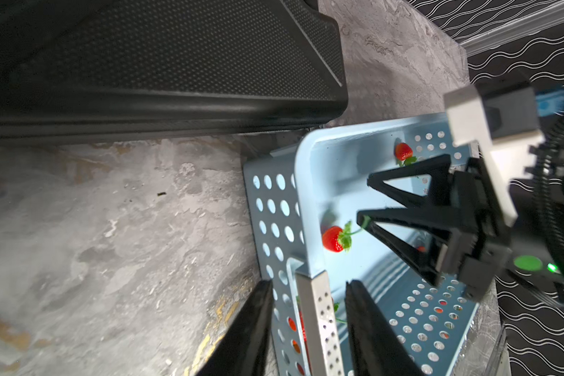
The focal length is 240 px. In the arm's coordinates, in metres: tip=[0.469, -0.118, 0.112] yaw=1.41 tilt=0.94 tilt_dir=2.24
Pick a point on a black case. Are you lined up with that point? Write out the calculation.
Black case: at (121, 49)
Spot straight below the gripper: (218, 260)
Error right in the picture ≈ -0.067 m
Error up in the picture ≈ 0.087 m
Picture right, in the arm's axes = (cos(yaw), sin(yaw)) = (cos(1.41), sin(1.41)) = (0.160, 0.987)
Picture up, in the arm's axes = (-sin(yaw), cos(yaw)) = (-0.987, 0.160)
Move = error right × picture right + error up × picture up = -0.067 × (0.160, 0.987) + 0.087 × (-0.987, 0.160) = (-0.097, -0.052) m
Goal = tip + move = (0.469, -0.118) + (-0.097, -0.052) = (0.372, -0.170) m
Distance to move = √((-0.097)² + (-0.052)²) = 0.110 m
Lined up (within 0.02 m)? 0.110 ≥ 0.02, so no
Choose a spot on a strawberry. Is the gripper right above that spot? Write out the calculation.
Strawberry: at (401, 151)
Spot straight below the gripper: (218, 260)
Error right in the picture ≈ 0.237 m
Error up in the picture ≈ 0.104 m
Picture right, in the arm's axes = (cos(yaw), sin(yaw)) = (cos(1.41), sin(1.41)) = (0.160, 0.987)
Picture up, in the arm's axes = (-sin(yaw), cos(yaw)) = (-0.987, 0.160)
Move = error right × picture right + error up × picture up = 0.237 × (0.160, 0.987) + 0.104 × (-0.987, 0.160) = (-0.065, 0.251) m
Goal = tip + move = (0.469, -0.118) + (-0.065, 0.251) = (0.404, 0.133) m
Distance to move = √((-0.065)² + 0.251²) = 0.259 m
Lined up (within 0.02 m)? 0.259 ≥ 0.02, so no
